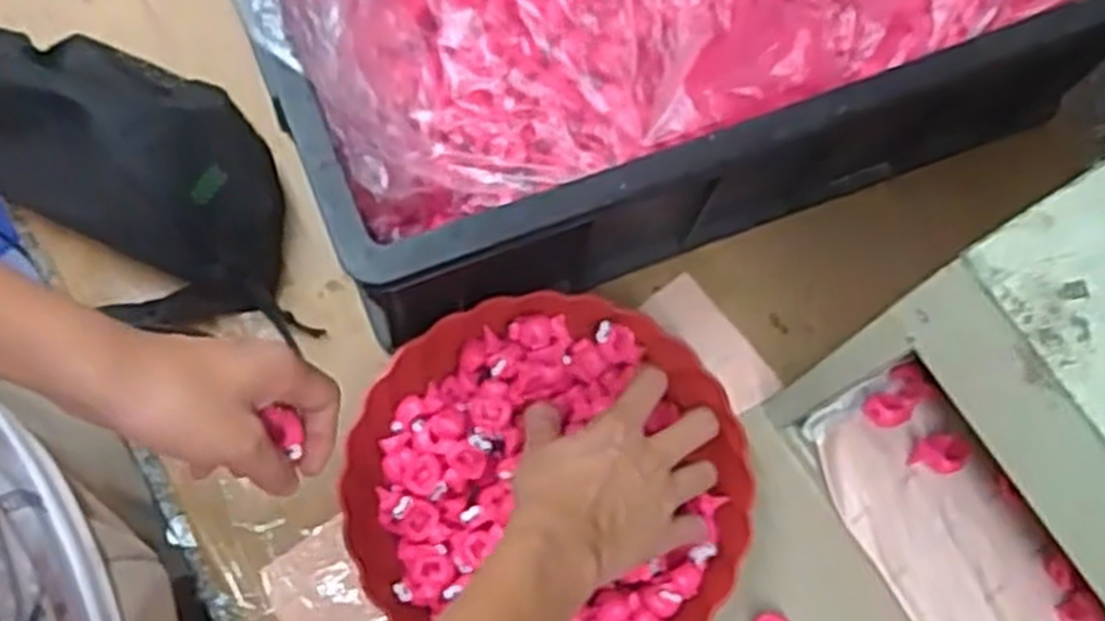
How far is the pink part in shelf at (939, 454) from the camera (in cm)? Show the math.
Edge pixels: (909, 454), (970, 454)
Actual span: about 3.9 cm
Apparent span = 970 - 909 = 61 px
Focal length: about 990 px
Distance = focal length * actual span / apparent span = 990 * 3.9 / 61 = 63.3 cm
